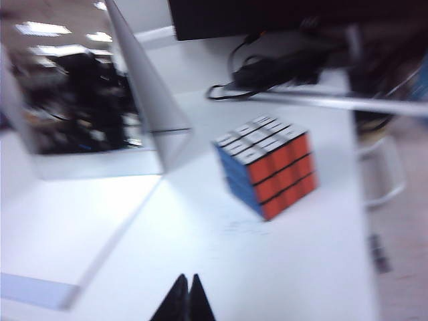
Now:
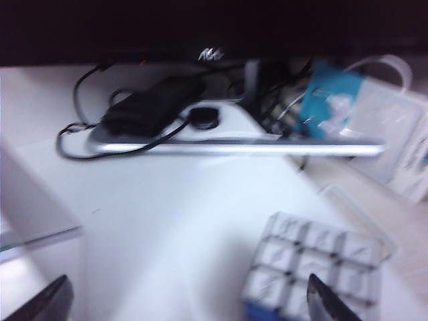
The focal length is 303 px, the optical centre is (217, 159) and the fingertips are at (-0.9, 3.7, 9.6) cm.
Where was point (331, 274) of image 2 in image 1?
[261, 139]
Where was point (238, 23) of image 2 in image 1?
out of view
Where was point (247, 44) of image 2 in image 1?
[338, 13]
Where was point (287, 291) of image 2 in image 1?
[233, 141]
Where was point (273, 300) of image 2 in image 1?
[223, 143]
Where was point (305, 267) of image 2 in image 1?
[252, 135]
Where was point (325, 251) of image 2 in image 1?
[271, 131]
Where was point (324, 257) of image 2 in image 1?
[267, 133]
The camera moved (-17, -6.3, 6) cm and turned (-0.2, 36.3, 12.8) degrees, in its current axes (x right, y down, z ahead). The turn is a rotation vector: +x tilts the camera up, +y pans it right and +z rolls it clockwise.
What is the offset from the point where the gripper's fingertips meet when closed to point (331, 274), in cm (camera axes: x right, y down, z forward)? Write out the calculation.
In image 1: (261, 139)
Lens distortion: small
Corrected for the turn = (261, 139) rotated by (0.2, -36.3, -12.8) degrees = (51, 149)
Shift in x = 51 - 331 = -280 px
Pixels from centre = 51 - 217 = -166 px
Depth = (focal length * move right - pixels from centre * move ahead) / shift = (303 * (-17) - (-166) * 6) / (-280) = (-5151 - (-996)) / (-280) = -4155 / (-280) = 14.8 cm
Right of the camera = (x - centre x) * depth / focal length = (331 - 217) * 14.8 / 303 = 5.6 cm
Down from the camera = (y - centre y) * depth / focal length = (274 - 159) * 14.8 / 303 = 5.6 cm
Offset = (right, down, depth) - fingertips = (5.6, 5.6, 14.8) - (-0.9, 3.7, 9.6) = (6.5, 1.9, 5.2) cm
Between the fingers? no
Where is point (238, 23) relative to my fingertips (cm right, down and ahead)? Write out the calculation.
In image 1: out of view, so can't triangulate
Depth by eye: about 29.8 cm
Right of the camera = (x - centre x) * depth / focal length = (238 - 217) * 29.8 / 303 = 2.1 cm
Down from the camera = (y - centre y) * depth / focal length = (23 - 159) * 29.8 / 303 = -13.4 cm
Offset = (right, down, depth) - fingertips = (2.1, -13.4, 29.8) - (-0.9, 3.7, 9.6) = (3.0, -17.1, 20.2) cm
Between the fingers? no
